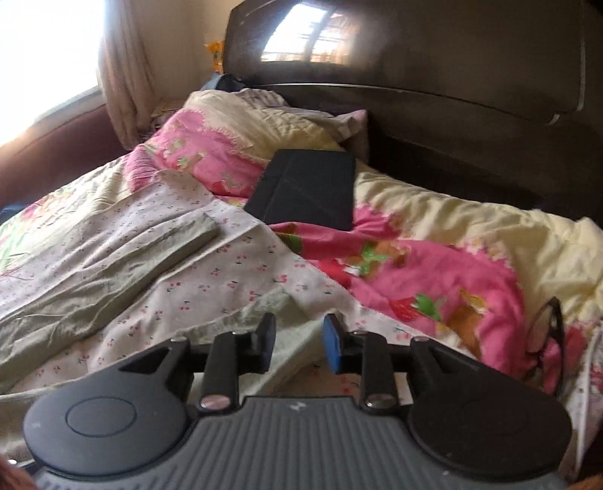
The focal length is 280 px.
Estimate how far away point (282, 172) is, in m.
0.48
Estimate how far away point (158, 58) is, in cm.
150.1
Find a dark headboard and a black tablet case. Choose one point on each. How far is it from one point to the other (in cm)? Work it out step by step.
Dark headboard: pixel (482, 99), depth ≈ 30.8 cm
Black tablet case: pixel (302, 186), depth ≈ 44.1 cm
Offset in the image plane ≈ 30.0 cm
Depth offset = 44.1 − 30.8 = 13.3 cm
Straight-line distance = √(offset in the image plane² + depth offset²) = √(30.0² + 13.3²) = 32.8 cm
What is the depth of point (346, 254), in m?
0.33
